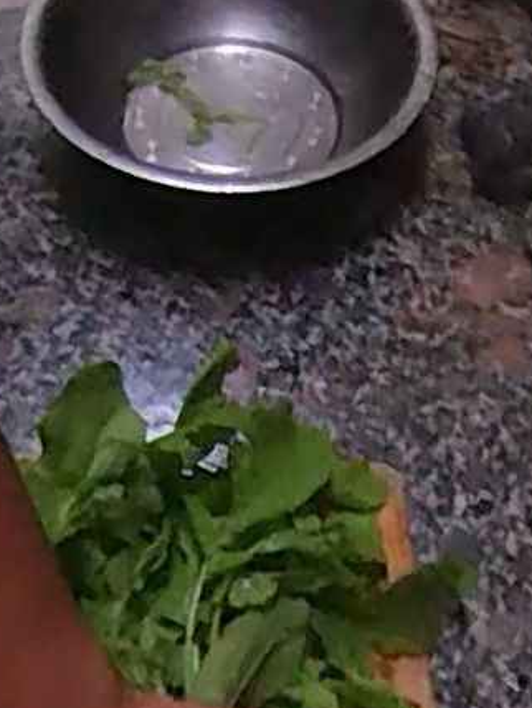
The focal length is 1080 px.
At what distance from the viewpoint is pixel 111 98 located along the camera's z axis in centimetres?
81.2

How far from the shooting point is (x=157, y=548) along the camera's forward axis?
524 millimetres

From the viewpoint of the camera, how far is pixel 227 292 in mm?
708

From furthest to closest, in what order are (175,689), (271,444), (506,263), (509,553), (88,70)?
(88,70) → (506,263) → (509,553) → (271,444) → (175,689)

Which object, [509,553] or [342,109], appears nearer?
[509,553]

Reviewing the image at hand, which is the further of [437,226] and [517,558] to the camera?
[437,226]

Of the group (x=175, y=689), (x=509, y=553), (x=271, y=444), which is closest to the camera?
(x=175, y=689)

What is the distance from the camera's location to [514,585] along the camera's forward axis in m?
0.603

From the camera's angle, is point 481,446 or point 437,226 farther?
point 437,226

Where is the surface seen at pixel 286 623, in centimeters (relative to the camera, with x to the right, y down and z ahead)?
(1.0, 12.9, 51.9)

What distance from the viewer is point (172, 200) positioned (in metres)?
0.752

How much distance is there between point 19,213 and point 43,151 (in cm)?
5.9

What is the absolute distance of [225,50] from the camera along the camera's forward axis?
810 mm

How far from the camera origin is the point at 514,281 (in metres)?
0.716

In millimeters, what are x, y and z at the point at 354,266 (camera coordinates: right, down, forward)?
(59, -59, 725)

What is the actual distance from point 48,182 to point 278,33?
0.211 m

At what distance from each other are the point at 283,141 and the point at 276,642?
15.70 inches

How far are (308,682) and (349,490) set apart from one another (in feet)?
0.360

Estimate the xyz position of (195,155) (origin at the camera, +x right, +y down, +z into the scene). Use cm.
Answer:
(-5.1, -14.5, 78.3)

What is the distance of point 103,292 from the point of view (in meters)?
0.705

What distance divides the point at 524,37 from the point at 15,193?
0.414 m

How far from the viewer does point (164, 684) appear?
0.494 m

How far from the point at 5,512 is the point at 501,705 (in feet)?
0.988
